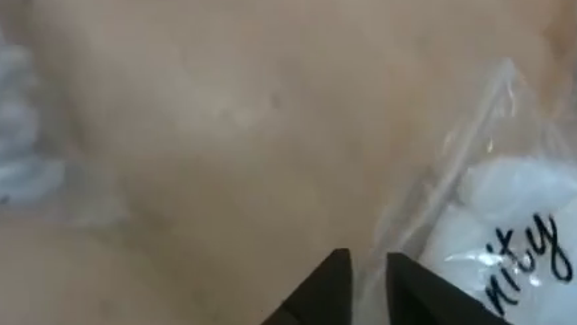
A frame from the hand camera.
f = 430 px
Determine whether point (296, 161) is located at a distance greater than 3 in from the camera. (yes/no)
yes

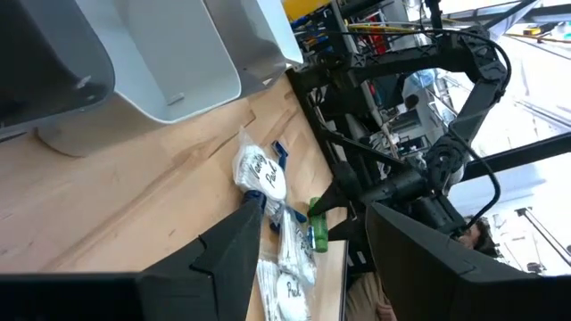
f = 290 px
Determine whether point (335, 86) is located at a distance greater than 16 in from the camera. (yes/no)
yes

